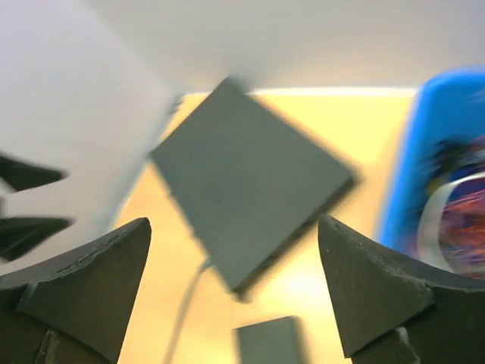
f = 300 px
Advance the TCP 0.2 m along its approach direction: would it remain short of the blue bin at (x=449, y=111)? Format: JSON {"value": true}
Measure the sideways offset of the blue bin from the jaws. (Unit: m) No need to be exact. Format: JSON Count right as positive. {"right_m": 0.29}
